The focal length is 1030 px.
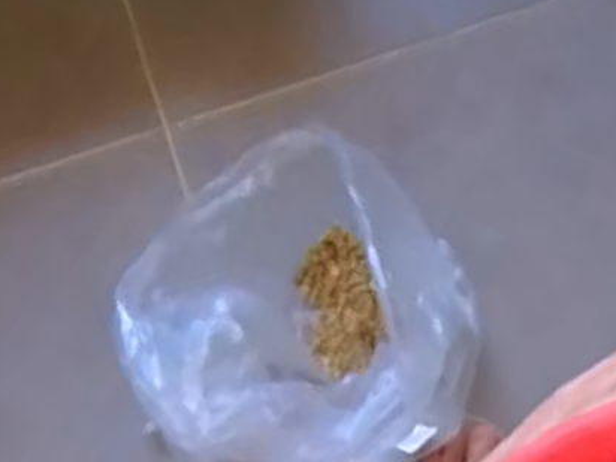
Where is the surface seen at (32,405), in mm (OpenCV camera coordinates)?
(-220, 139, 862)

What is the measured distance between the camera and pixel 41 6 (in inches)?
43.05

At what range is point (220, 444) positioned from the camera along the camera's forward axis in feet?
2.090

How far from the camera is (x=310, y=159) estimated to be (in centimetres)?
81.3

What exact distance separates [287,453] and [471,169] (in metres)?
0.310

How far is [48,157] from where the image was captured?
0.891m

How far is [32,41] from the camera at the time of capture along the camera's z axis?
111.9 cm

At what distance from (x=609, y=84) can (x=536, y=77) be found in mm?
67

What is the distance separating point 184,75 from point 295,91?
7.54 inches

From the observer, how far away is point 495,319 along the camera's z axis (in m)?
0.806

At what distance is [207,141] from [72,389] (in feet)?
0.772

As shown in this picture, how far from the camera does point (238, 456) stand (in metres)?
0.657

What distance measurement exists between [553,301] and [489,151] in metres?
0.145

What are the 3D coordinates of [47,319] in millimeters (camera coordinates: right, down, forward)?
(-211, 70, 868)

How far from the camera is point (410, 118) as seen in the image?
2.862ft

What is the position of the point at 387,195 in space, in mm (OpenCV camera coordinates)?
(61, -27, 775)

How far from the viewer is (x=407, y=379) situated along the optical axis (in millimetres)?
691
